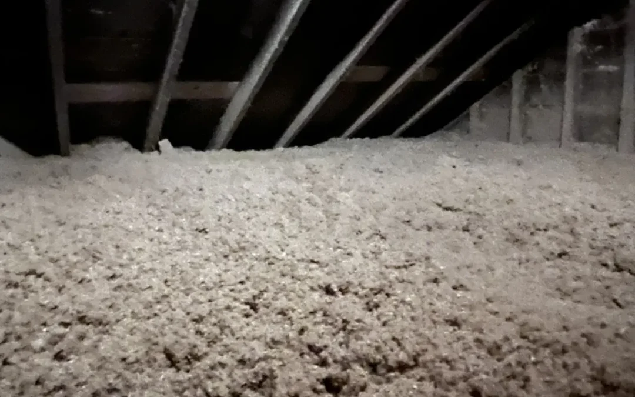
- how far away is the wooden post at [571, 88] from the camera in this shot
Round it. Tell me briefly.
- Maybe 4.1 metres.
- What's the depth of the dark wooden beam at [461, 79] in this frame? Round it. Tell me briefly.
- Roughly 4.0 metres.
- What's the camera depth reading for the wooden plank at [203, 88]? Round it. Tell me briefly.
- 3.4 metres, roughly.
